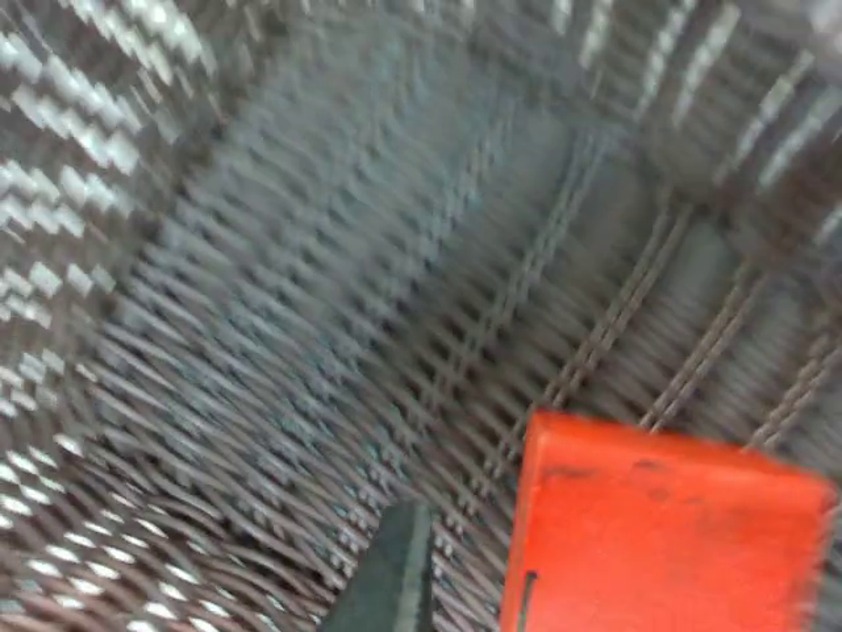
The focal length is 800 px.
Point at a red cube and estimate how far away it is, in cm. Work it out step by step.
Position in the image: (659, 532)
Edges: (514, 519), (820, 564)
Size in the image = sqrt((820 - 514)^2 + (564 - 519)^2) = 309 px
Physical size ≈ 5.2 cm
Depth = focal length * physical size / size in the image = 800 * 5.2 / 309 = 13.5 cm
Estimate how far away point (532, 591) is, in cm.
14.3
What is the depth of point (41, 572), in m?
0.171
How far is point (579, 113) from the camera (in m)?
0.183
